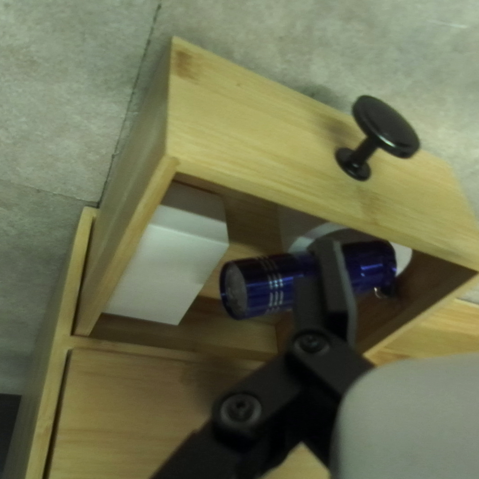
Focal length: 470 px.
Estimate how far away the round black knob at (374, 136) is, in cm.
18.4
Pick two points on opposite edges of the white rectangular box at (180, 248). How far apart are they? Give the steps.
Real span ≈ 7.0 cm
Edges: (144, 319), (209, 194)
Span in the image = √((209 - 144)² + (319 - 194)²) = 141 px
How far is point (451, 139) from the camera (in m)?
0.25
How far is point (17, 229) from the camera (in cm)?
27.1
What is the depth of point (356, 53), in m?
0.20
